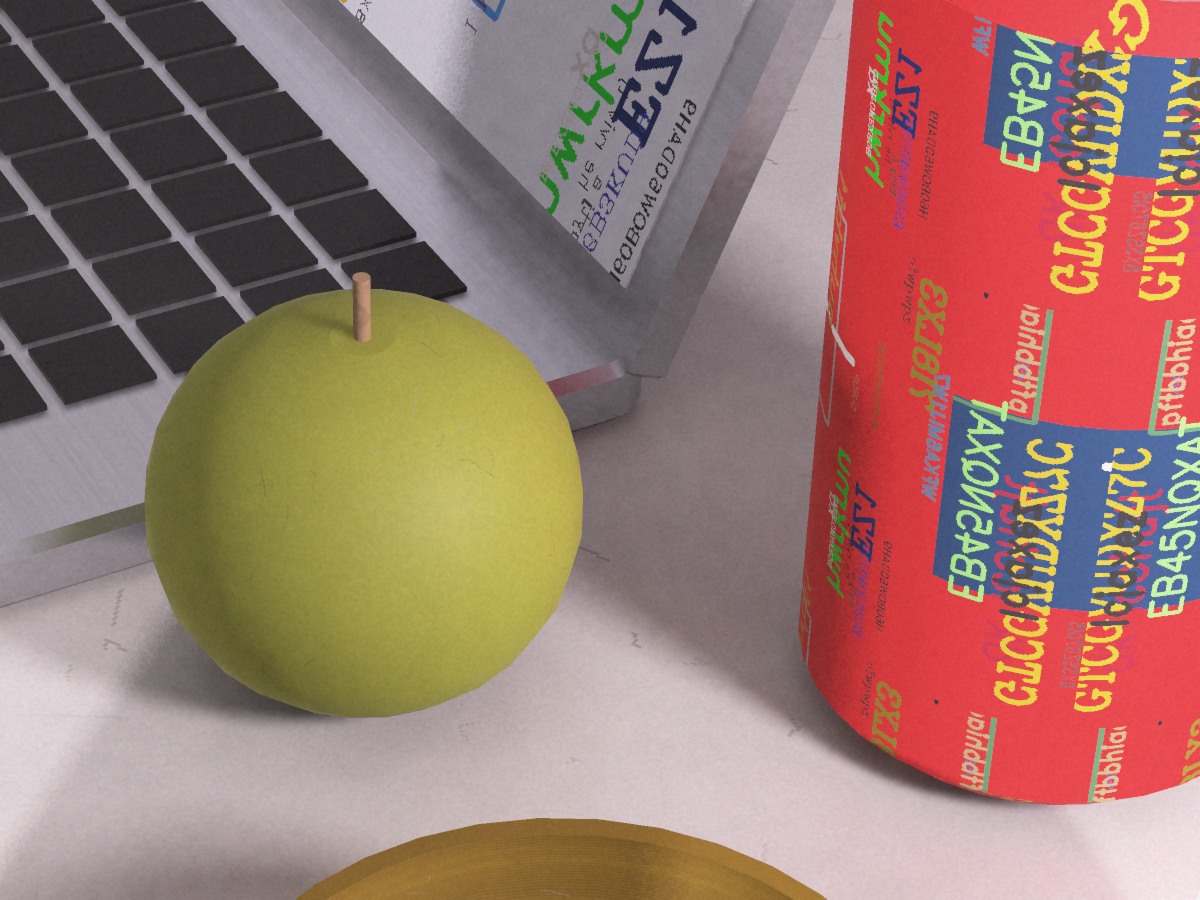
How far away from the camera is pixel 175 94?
0.606 metres

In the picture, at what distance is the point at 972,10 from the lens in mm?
402

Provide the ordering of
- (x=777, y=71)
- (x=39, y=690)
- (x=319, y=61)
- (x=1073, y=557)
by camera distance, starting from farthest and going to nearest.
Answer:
(x=319, y=61) → (x=777, y=71) → (x=39, y=690) → (x=1073, y=557)

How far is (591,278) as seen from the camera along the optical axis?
55.1 cm

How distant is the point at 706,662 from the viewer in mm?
499

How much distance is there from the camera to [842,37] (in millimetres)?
656

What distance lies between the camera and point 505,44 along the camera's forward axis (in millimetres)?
575

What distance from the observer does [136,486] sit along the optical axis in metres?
0.510

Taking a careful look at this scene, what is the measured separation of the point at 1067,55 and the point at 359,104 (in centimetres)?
23.2

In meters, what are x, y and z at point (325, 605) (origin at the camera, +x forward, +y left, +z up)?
(0.451, 0.038, -0.021)

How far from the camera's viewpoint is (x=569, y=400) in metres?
0.538

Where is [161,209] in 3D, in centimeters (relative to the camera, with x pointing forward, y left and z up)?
(57.5, 7.7, 4.2)

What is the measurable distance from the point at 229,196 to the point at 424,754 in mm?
137

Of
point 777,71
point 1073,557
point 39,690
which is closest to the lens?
point 1073,557

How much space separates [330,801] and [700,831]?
2.11 inches

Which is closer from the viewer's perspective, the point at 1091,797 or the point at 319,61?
the point at 1091,797

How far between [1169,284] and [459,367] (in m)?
0.104

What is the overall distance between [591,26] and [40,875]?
0.595ft

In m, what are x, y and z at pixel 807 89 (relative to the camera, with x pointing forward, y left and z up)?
(0.639, -0.041, 0.070)

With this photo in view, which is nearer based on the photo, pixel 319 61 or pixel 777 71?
pixel 777 71

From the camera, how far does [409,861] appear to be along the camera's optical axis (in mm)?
412

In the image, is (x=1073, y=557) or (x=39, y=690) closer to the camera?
(x=1073, y=557)

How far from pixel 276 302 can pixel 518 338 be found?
0.137 feet
